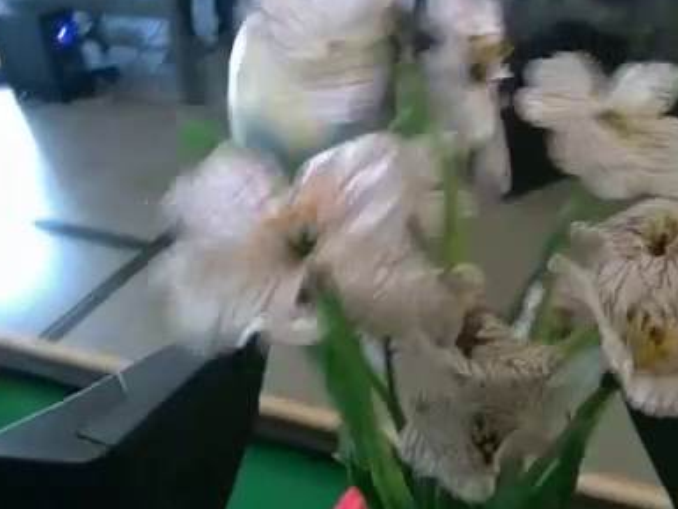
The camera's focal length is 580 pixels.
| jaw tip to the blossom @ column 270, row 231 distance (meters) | 0.041 |
